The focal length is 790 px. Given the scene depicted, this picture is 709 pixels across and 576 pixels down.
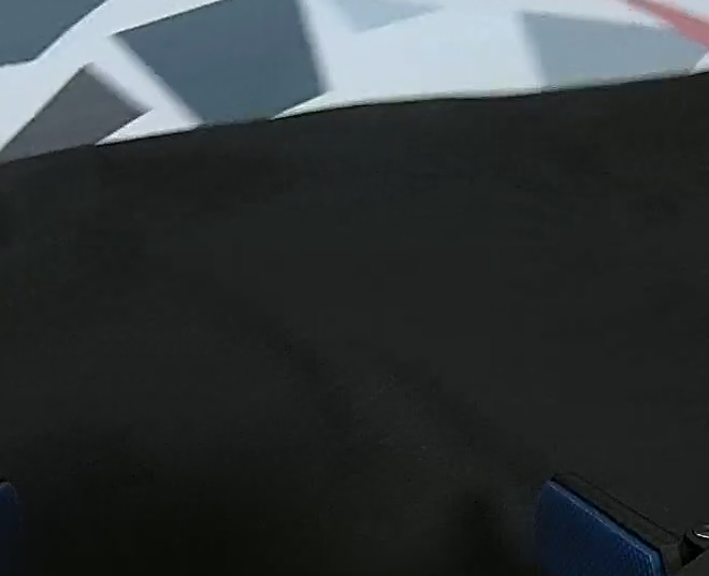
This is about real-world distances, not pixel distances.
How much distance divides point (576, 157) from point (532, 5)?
0.559ft

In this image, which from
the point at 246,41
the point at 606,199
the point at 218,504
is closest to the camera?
the point at 218,504

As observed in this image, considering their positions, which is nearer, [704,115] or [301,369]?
[301,369]

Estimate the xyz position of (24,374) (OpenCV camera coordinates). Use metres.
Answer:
(-0.099, 0.026, 0.227)

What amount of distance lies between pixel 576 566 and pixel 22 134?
307 mm

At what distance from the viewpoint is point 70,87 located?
0.36 meters

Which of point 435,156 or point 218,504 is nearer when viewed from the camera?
point 218,504

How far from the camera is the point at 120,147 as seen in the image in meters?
0.30

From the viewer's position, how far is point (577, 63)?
36.2 centimetres

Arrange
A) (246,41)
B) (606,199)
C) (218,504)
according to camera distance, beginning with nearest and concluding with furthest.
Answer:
(218,504)
(606,199)
(246,41)

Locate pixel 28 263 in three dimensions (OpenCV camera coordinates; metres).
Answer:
(-0.111, -0.008, 0.257)

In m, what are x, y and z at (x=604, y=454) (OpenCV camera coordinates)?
(0.067, 0.044, 0.202)

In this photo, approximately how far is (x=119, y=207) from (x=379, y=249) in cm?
9.5

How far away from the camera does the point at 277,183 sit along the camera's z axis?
27.7cm

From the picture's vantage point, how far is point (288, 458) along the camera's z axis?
20.6 cm

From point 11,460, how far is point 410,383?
0.11 m

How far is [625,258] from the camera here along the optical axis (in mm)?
247

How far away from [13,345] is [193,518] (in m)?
0.09

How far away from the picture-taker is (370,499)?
19.7 centimetres

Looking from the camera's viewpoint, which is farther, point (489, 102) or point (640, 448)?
point (489, 102)

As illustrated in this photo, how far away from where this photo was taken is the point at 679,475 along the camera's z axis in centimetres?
19.6

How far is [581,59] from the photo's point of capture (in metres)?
0.37

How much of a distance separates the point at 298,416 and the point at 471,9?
0.28 m
